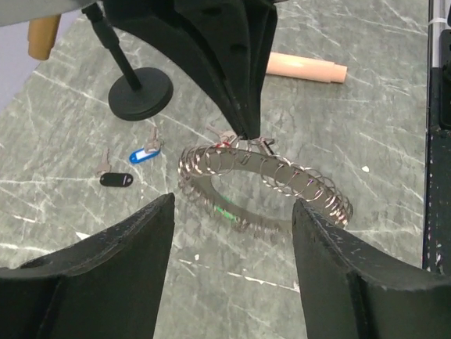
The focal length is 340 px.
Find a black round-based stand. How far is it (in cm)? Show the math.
Pixel: (138, 103)
Opposite edges: (111, 110), (169, 79)
Size in the image = √((169 − 111)² + (110 − 79)²) = 66 px
True size ≈ 10.8 cm
Depth = focal length × true size / size in the image = 340 × 10.8 / 66 = 55.6 cm
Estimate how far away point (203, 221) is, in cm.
43.9
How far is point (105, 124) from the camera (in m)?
0.56
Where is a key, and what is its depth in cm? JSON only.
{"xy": [103, 167], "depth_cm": 50.7}
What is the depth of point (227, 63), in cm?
16.1
